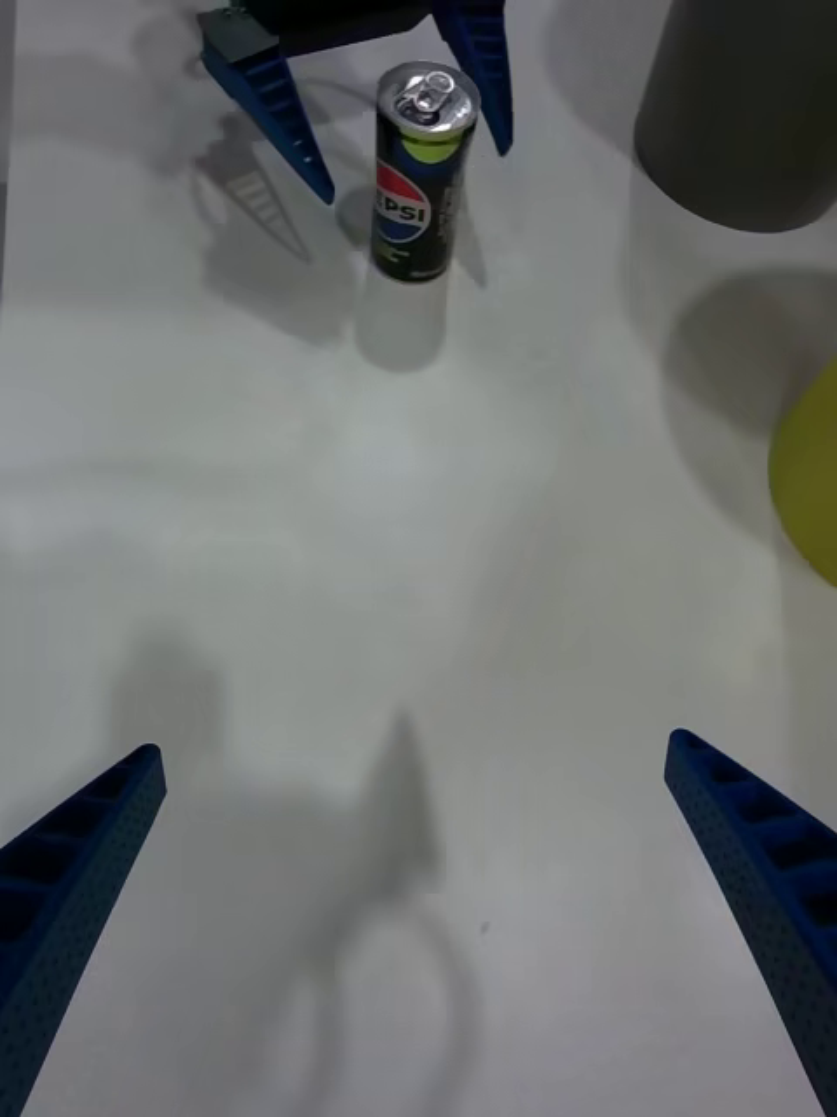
Planning a pinch grasp on the can near column 426, row 126: how wide is it (inches)? Digits only.

1.7

Need to know how long the can near column 426, row 126 is before moving on. Answer in inches. Digits only.

4.3

